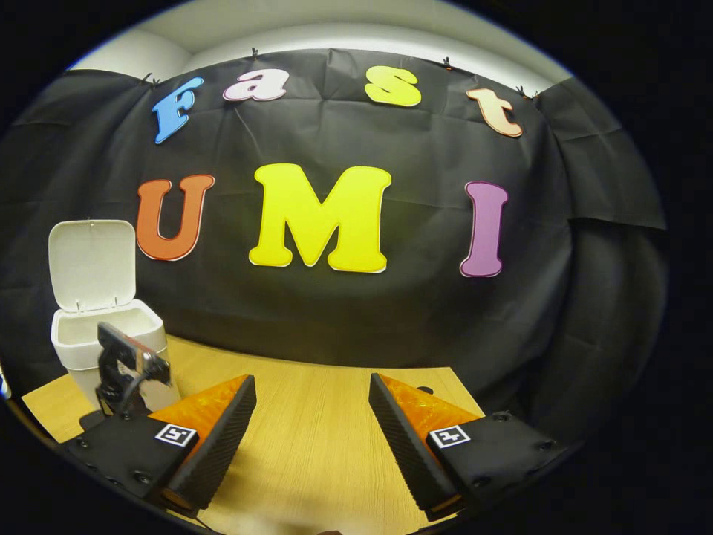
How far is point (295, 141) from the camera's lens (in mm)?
566

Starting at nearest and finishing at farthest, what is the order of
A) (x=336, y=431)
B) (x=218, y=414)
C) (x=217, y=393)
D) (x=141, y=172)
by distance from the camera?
1. (x=218, y=414)
2. (x=217, y=393)
3. (x=336, y=431)
4. (x=141, y=172)

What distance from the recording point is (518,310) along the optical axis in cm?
64.2

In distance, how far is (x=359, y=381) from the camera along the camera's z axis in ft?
1.967

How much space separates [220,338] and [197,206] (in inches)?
18.73

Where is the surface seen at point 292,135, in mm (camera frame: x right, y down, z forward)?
(-166, -432, 565)

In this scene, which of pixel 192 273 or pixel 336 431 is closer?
pixel 336 431

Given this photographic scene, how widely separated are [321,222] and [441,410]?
0.545m

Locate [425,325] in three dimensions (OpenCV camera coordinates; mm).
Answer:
(199, 181, 637)

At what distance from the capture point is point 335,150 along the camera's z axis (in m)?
0.569

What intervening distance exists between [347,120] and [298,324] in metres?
0.680

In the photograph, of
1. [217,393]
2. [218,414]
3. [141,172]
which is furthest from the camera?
[141,172]

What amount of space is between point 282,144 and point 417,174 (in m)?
0.383

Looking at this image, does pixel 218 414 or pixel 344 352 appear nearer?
pixel 218 414

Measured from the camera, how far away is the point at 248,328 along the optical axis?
0.615m

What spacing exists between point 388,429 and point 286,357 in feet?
2.062

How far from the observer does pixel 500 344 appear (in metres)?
0.661

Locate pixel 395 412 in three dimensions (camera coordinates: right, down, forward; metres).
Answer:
(0.023, 0.081, 0.097)

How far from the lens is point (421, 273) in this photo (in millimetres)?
601

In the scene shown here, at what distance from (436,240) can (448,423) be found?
0.559m

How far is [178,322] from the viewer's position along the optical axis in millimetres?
599

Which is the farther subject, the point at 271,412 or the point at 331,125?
the point at 331,125

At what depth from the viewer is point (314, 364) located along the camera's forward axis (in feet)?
2.165
